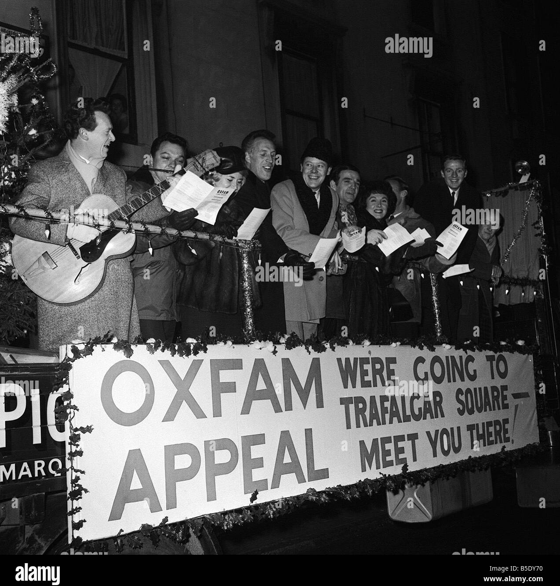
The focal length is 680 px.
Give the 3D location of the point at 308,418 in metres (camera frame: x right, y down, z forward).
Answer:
(0.18, 0.80, 4.32)

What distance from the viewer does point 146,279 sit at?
4.71 meters

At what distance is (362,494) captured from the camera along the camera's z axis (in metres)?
4.63

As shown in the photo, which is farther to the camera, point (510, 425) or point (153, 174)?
point (510, 425)

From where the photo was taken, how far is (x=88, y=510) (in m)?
3.22

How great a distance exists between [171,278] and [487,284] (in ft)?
13.3

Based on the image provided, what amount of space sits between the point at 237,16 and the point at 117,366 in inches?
294

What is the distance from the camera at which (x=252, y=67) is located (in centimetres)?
980

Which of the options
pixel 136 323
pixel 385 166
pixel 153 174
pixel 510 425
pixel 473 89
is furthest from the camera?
pixel 473 89

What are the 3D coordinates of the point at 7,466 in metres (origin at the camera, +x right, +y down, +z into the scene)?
(-1.27, 0.81, 3.16)

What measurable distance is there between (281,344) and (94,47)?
5473 mm

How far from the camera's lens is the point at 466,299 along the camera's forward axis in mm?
7163

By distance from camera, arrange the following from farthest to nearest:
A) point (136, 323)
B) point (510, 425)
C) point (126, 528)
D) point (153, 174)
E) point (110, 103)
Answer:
point (110, 103), point (510, 425), point (153, 174), point (136, 323), point (126, 528)

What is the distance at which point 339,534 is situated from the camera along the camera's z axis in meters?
5.79

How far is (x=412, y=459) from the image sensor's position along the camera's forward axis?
5013 millimetres

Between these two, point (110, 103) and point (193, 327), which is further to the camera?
point (110, 103)

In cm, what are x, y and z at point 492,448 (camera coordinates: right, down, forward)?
(183, 134, 586)

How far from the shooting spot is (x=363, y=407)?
4702 mm

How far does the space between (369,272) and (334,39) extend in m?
7.07

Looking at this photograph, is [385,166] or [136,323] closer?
[136,323]

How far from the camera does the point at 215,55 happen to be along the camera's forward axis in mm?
9172

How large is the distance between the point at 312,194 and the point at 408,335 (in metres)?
1.75

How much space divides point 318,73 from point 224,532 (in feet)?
26.6
